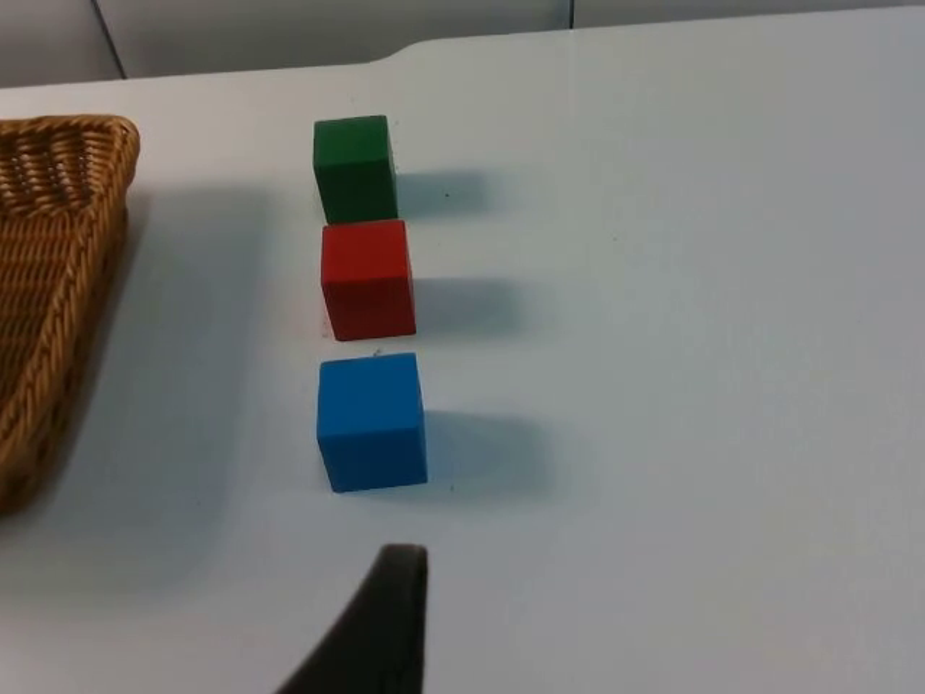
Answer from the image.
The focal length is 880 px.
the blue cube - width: 5.0 cm
